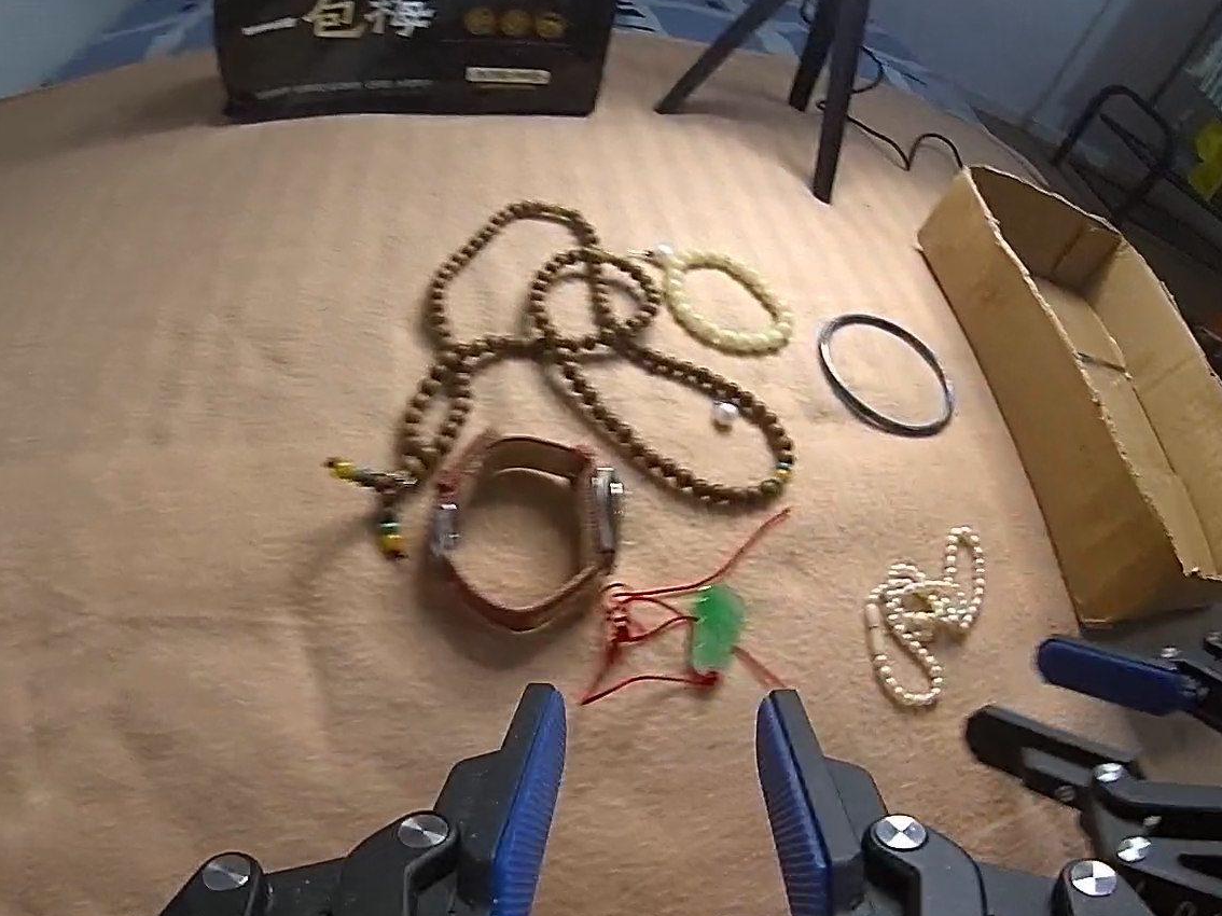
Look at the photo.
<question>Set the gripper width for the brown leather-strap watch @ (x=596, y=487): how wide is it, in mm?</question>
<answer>56 mm</answer>
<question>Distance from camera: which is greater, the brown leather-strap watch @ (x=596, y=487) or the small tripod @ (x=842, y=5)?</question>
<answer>the small tripod</answer>
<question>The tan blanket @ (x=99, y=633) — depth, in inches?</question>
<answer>6.1 in</answer>
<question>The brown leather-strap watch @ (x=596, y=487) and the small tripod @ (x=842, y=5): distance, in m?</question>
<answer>0.336 m</answer>
